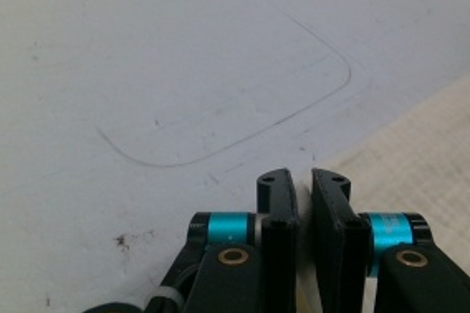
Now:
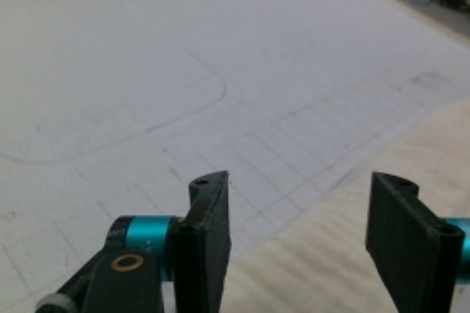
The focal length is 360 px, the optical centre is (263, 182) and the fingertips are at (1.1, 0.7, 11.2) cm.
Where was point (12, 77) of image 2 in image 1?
[118, 59]
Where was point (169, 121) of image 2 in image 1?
[298, 111]
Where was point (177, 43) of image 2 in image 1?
[285, 15]
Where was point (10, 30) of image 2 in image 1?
[106, 4]
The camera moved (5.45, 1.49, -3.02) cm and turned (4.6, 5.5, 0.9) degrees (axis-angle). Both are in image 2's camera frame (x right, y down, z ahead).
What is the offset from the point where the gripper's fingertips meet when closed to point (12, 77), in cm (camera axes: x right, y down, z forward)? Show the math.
Same point in image 1: (118, 59)
Lens distortion: small
With the camera's turn undone = (118, 59) rotated by (-4.6, -5.5, -0.9) degrees = (78, 88)
Parallax in x = 78 − 12 = 66 px
Pixels from centre = 78 − 263 = -185 px
Depth = (focal length × move right − pixels from centre × move ahead) ÷ parallax = (360 × 5.45 − (-185) × (-3.02)) ÷ 66 = (1962 − 558.7) ÷ 66 = 1403.3 ÷ 66 = 21.3 cm
Right of the camera ≈ -15.1 cm
Down from the camera ≈ -6.3 cm
From the fingertips = (right, down, depth) − fingertips = (-15.1, -6.3, 21.3) − (1.1, 0.7, 11.2) = (-16.2, -7.0, 10.1) cm
If I closed now, would that point be between the fingertips? no
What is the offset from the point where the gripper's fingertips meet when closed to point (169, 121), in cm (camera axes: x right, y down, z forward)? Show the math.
Same point in image 1: (298, 111)
Lens distortion: small
With the camera's turn undone = (298, 111) rotated by (-4.6, -5.5, -0.9) degrees = (262, 141)
Parallax in x = 262 − 169 = 93 px
Pixels from centre = 262 − 263 = -1 px
Depth = (focal length × move right − pixels from centre × move ahead) ÷ parallax = (360 × 5.45 − (-1) × (-3.02)) ÷ 93 = (1962 − 3.02) ÷ 93 = 1958.98 ÷ 93 = 21.1 cm
Right of the camera = (x − centre x) × depth ÷ focal length = (169 − 263) × 21.1 ÷ 360 = -5.5 cm
Down from the camera = (y − centre y) × depth ÷ focal length = (121 − 182) × 21.1 ÷ 360 = -3.6 cm
From the fingertips = (right, down, depth) − fingertips = (-5.5, -3.6, 21.1) − (1.1, 0.7, 11.2) = (-6.6, -4.3, 9.9) cm
If I closed now, would that point be between the fingertips? no
